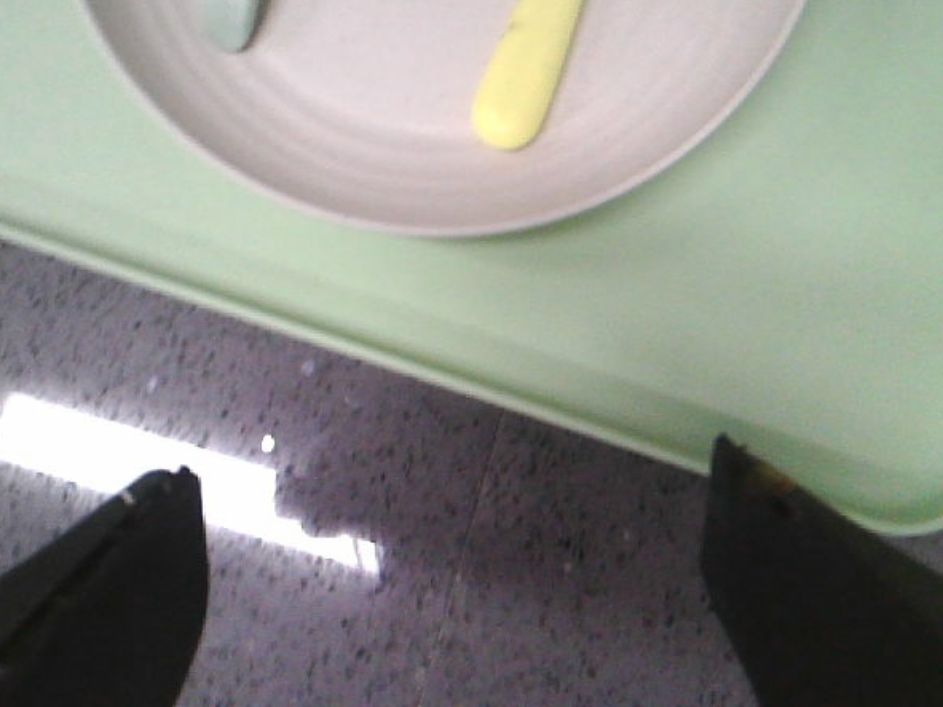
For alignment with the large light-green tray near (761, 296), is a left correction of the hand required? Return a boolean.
False

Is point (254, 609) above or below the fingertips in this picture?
Point (254, 609) appears below the fingertips in the picture.

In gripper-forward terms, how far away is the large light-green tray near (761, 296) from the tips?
Around 5.2 inches to go.

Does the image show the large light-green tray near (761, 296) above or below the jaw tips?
In the image, the large light-green tray near (761, 296) is above the jaw tips.

